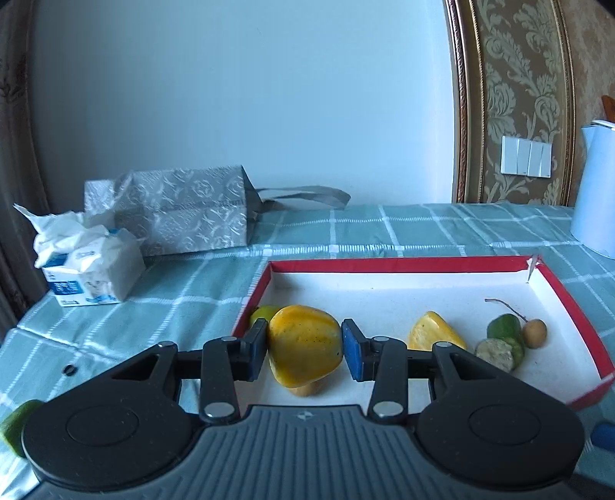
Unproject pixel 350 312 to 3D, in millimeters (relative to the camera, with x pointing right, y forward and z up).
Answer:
(44, 269, -53)

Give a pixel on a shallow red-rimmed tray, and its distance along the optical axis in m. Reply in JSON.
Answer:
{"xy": [404, 265], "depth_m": 0.290}

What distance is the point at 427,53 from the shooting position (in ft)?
1.603

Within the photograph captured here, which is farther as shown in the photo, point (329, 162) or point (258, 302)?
point (329, 162)

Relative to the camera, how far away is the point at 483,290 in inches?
10.57

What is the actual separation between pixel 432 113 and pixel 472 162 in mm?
148

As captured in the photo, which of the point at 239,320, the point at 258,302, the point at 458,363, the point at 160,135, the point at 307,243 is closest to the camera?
the point at 458,363

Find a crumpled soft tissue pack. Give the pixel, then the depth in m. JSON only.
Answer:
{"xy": [88, 269], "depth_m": 0.280}

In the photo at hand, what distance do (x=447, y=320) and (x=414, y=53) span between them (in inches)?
23.07

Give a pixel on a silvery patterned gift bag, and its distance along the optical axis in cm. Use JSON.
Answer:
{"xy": [181, 215], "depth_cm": 39.7}

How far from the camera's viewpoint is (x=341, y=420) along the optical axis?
0.187 ft

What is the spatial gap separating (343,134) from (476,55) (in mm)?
368

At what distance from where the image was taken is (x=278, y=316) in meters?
0.136

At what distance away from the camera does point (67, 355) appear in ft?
0.736

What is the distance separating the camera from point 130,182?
1.221 ft

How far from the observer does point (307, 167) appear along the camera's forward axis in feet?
2.125

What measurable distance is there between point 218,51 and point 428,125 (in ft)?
1.712

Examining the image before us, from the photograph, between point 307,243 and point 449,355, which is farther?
point 307,243

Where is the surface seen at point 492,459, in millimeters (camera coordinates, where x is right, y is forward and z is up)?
(38, 38, -41)

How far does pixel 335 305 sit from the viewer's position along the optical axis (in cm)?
28.1
